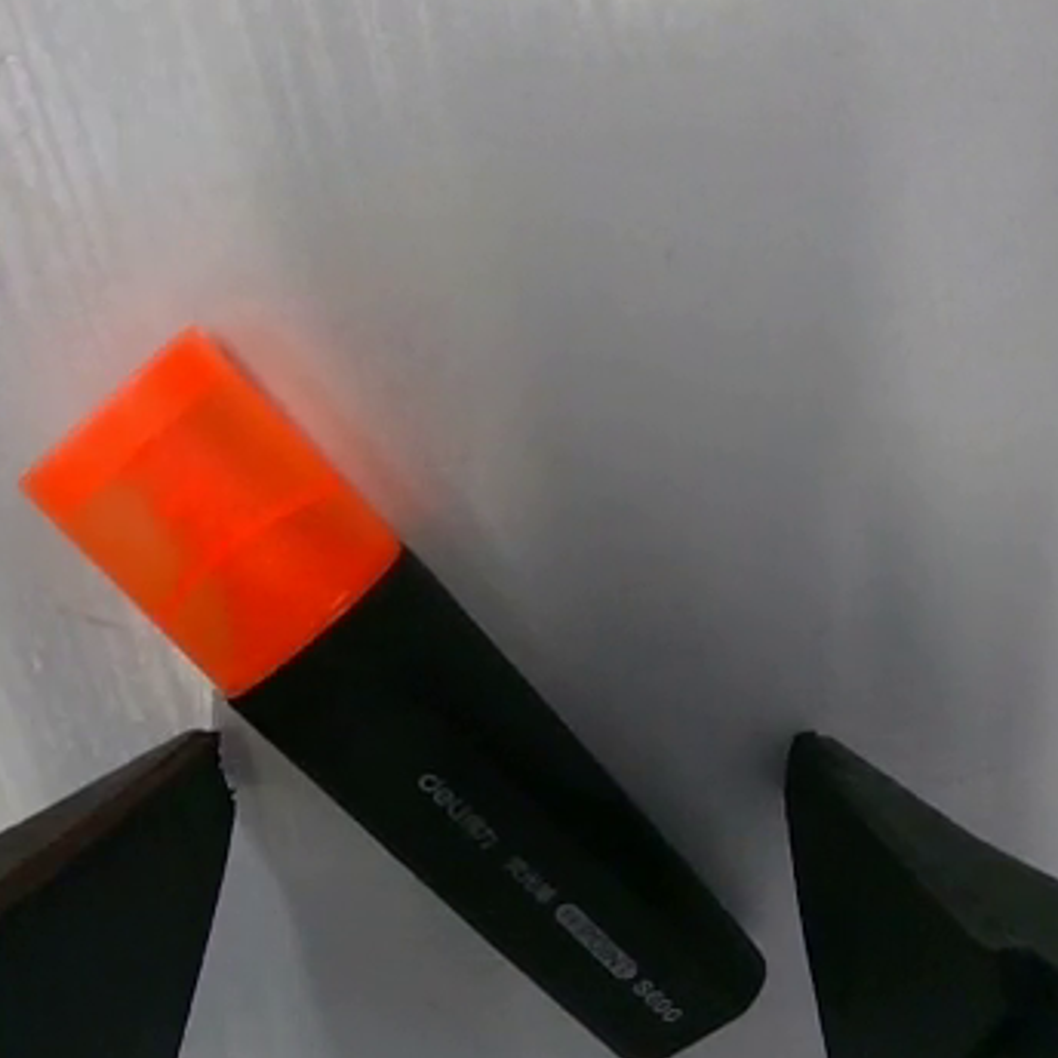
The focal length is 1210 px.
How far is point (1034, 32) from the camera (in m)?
0.116
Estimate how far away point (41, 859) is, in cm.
10.1
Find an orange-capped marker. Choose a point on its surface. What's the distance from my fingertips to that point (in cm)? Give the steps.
Where the fingertips would meet: at (502, 761), depth ≈ 14.9 cm
Orange-capped marker: at (210, 509), depth ≈ 12.4 cm
Forward = object depth - fingertip depth = 12.4 - 14.9 = -2.5 cm
Right of the fingertips ≈ -2.9 cm
Down from the fingertips ≈ -2.9 cm
Total distance = √(forward² + right² + down²) = √((-2.5)² + (-2.9)² + (-2.9)²) = 4.8 cm
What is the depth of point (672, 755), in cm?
14.9
